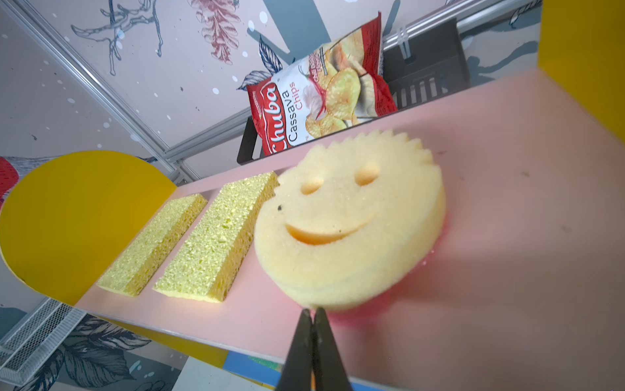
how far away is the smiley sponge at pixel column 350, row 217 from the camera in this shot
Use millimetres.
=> About 97 millimetres.
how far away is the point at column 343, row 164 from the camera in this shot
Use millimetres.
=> About 129 millimetres.
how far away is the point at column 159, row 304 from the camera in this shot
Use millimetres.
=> About 194 millimetres.
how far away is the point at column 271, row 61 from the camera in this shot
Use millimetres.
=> About 465 millimetres.
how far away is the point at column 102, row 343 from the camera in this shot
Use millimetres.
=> About 572 millimetres.
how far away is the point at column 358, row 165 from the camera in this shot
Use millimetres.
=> About 122 millimetres.
